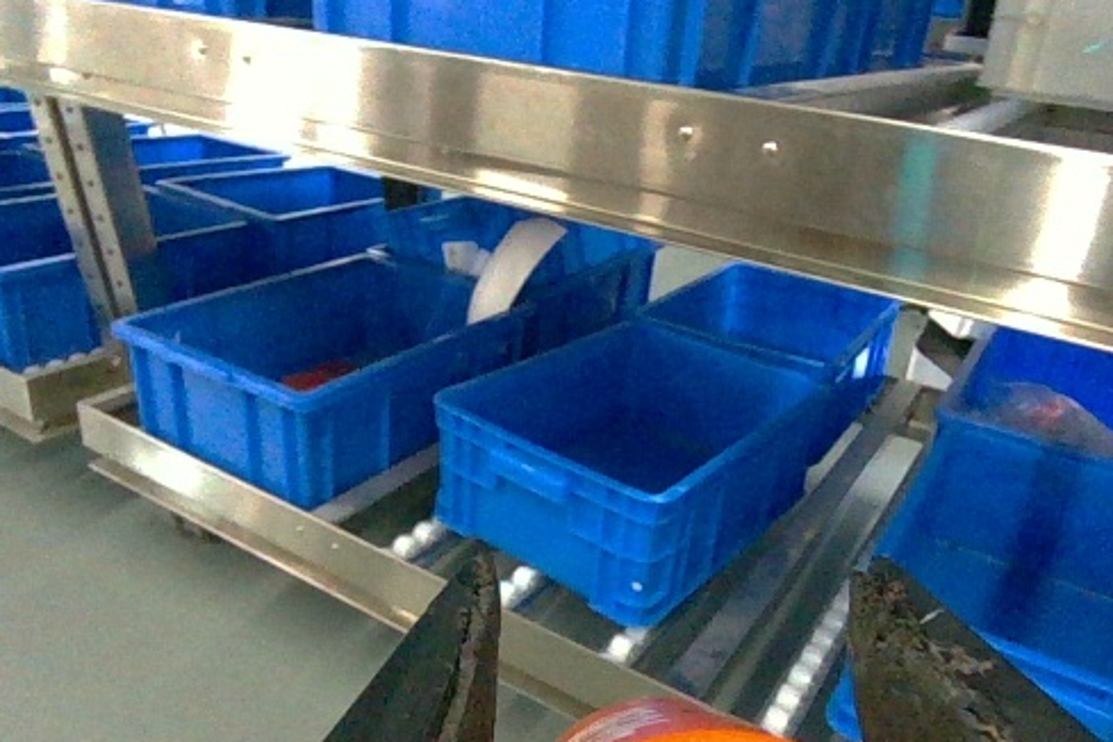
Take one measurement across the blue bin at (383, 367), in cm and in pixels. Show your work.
Actual size ≈ 51.6 cm
Edges: (149, 432), (520, 330)
Apparent size = √((520 − 149)² + (432 − 330)²) = 385 px
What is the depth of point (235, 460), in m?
1.123
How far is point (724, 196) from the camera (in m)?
0.588
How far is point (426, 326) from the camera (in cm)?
148.4
